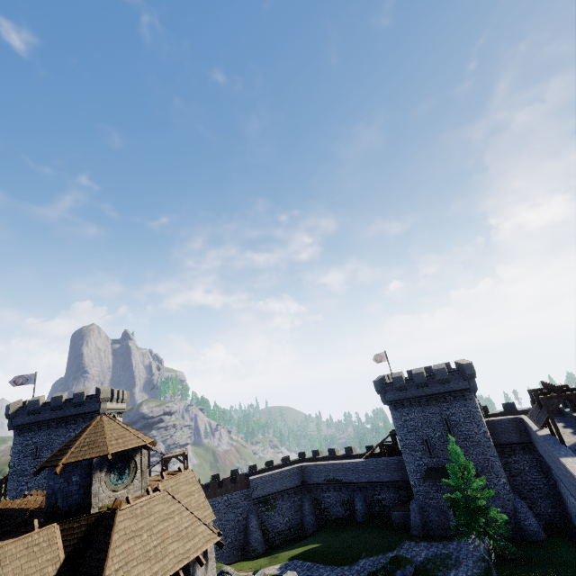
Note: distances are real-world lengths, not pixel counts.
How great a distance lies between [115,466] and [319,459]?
38.1 metres

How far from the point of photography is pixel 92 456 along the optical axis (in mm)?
16750

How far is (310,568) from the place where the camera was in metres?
30.0

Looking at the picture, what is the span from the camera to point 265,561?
3512 cm

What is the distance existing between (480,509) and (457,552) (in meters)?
7.94

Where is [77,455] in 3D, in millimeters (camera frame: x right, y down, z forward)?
(-12291, 9817, 16844)

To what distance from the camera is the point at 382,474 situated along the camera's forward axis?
128 feet

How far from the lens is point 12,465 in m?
35.4

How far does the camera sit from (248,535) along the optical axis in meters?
40.2

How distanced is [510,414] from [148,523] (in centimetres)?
4092

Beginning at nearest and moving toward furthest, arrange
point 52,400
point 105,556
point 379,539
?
point 105,556
point 379,539
point 52,400

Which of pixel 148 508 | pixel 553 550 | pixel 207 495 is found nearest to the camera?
pixel 148 508

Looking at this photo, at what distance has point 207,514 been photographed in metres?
20.5

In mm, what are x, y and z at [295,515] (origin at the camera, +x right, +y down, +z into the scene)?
(1141, 33905, 42969)

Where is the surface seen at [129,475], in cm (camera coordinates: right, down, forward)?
(-1008, 1191, 1828)

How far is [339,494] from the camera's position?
137ft

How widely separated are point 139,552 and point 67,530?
4269mm

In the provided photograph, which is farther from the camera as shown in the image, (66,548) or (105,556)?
(66,548)

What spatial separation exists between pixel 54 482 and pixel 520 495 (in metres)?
43.2

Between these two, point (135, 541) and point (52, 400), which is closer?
point (135, 541)

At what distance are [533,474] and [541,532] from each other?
5.20 meters

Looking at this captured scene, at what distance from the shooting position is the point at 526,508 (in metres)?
29.2

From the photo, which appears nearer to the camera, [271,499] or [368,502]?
[368,502]
